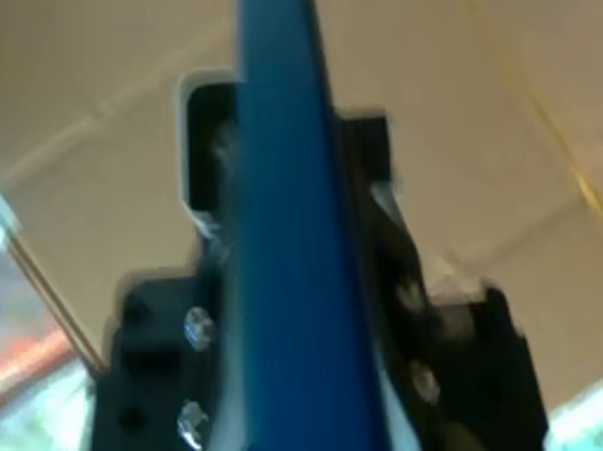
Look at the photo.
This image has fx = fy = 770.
1. what's the real distance the spot at (114, 286) to the spot at (495, 55)
(A) 11.7 inches
(B) 6.8 inches
(C) 20.0 inches
(D) 34.2 inches
C
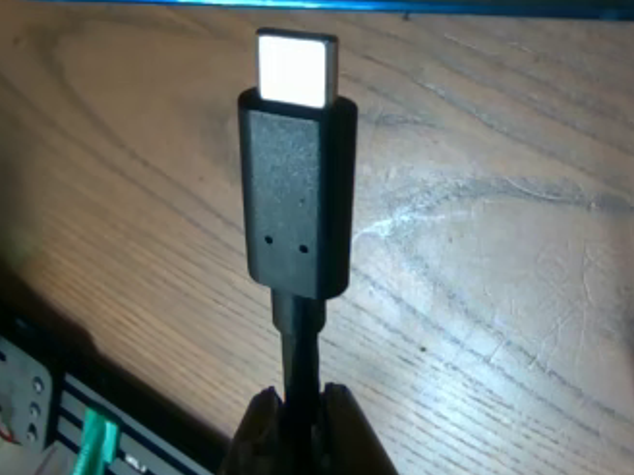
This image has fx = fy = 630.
2. what's the real distance the spot at (6, 29) to the spot at (223, 404)
(A) 9.1 inches
(B) 13.9 inches
A
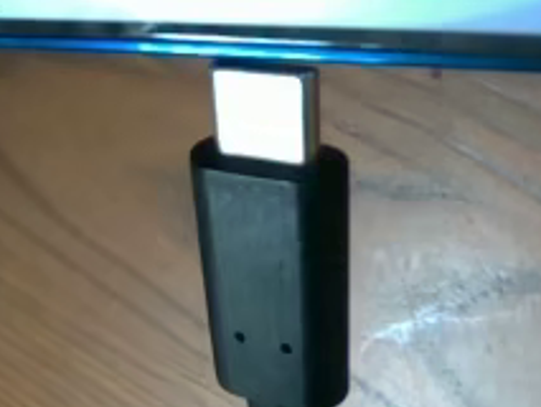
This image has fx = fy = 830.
3. what's the real distance the spot at (351, 148) to the spot at (448, 6)
(A) 5.2 inches
(B) 19.3 inches
(C) 8.1 inches
(D) 12.5 inches
C
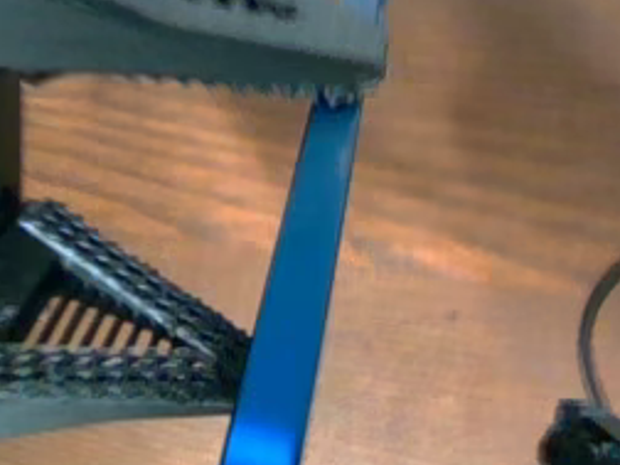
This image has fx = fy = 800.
4. what's the real distance the spot at (485, 311) to the spot at (520, 207)
(A) 0.9 inches
(B) 1.9 inches
B
